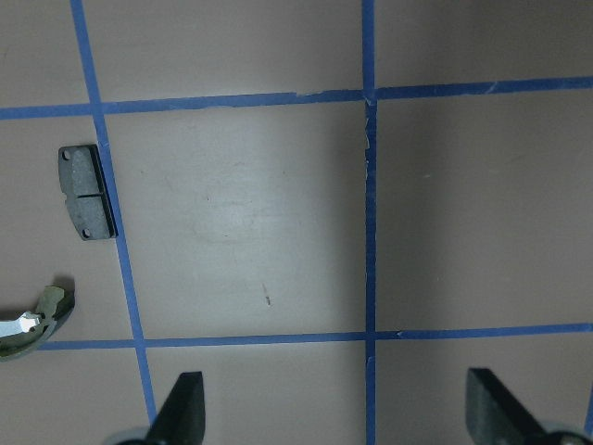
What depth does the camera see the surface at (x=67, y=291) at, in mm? I'd estimate 432 mm.
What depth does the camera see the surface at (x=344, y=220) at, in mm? I'd estimate 406 mm.
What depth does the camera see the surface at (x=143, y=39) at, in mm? I'd estimate 361 mm.
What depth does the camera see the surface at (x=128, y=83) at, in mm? I'd estimate 372 mm.
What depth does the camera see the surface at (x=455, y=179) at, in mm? I'd estimate 391 mm.
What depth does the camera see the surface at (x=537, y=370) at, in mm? I'd estimate 450 mm.
